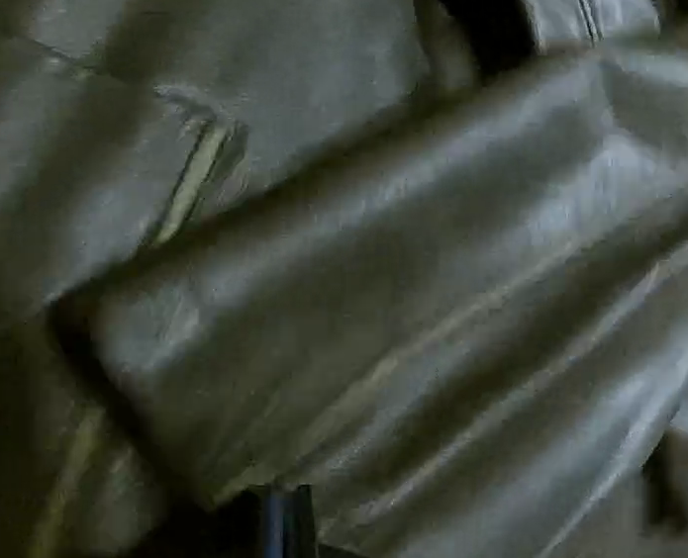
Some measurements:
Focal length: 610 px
Compared with the point at (147,484), is the folded sleeve at (430,331) farther from the camera? (yes/no)
Answer:
Yes.
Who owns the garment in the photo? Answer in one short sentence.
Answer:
I can't tell from the photo who owns it.
Is the camera more than 200 millimetres away from the point at (175,342)? (yes/no)
Answer:
No.
does the camera sit more than 300 millimetres from the point at (438,214)
(yes/no)
Answer:
No.
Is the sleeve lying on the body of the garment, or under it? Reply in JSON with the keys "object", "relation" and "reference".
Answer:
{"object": "sleeve", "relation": "on", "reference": "body of the garment"}
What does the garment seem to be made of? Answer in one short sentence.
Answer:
It seems to be made of leather or a shiny leather-like material.
What distance is the jacket at (81,134) from the camera at (mm)?
Answer:
~127 millimetres.
